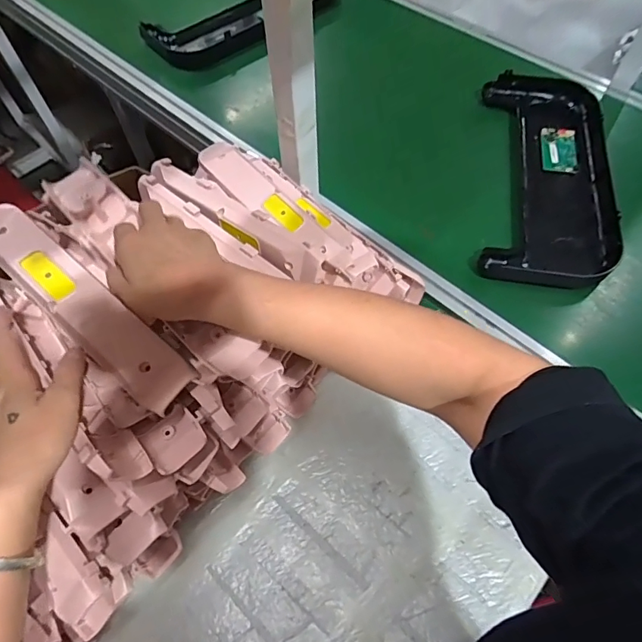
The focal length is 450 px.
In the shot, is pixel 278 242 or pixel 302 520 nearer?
pixel 278 242

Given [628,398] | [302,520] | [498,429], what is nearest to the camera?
[498,429]

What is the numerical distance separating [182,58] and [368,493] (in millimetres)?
1007

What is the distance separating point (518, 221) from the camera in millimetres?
779

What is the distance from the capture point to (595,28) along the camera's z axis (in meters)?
1.287

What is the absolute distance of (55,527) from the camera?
36.2cm

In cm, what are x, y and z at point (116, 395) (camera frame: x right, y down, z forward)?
(-18.0, 6.6, 39.0)

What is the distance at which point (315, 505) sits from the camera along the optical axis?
0.546 meters

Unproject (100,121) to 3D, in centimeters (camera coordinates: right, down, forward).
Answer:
(-104.2, -94.1, 215.1)

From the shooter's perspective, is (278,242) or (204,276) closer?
(204,276)

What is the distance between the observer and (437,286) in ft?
2.338

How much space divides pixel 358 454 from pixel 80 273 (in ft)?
1.264

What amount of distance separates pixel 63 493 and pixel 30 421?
106 mm

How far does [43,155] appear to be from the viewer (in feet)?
6.386

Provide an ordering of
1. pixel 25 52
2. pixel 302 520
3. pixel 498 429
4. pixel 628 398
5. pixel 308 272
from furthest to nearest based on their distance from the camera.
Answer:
1. pixel 25 52
2. pixel 628 398
3. pixel 302 520
4. pixel 308 272
5. pixel 498 429

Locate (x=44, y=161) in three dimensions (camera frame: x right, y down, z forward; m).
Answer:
(-1.189, -0.683, 1.946)

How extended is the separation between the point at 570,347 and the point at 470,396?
57.6 centimetres

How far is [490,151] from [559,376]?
790 millimetres

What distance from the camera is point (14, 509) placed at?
262mm

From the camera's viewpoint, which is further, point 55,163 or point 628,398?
point 55,163

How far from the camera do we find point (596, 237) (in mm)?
753

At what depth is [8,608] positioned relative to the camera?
23.8 centimetres

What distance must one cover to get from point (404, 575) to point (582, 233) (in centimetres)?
61.9
